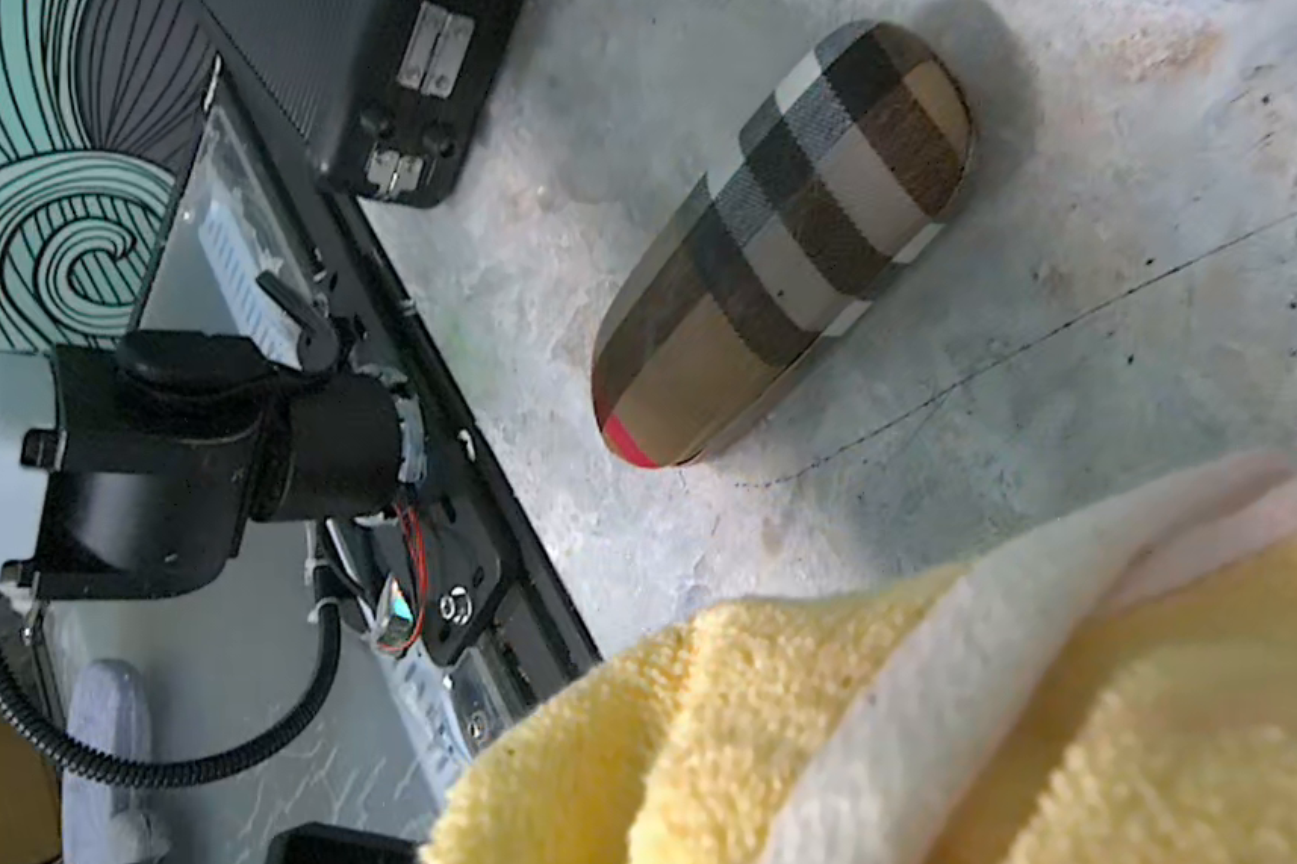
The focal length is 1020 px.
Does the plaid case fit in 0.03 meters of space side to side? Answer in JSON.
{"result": false}
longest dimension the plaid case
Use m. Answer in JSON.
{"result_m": 0.155}
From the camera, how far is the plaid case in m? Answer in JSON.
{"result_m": 0.294}
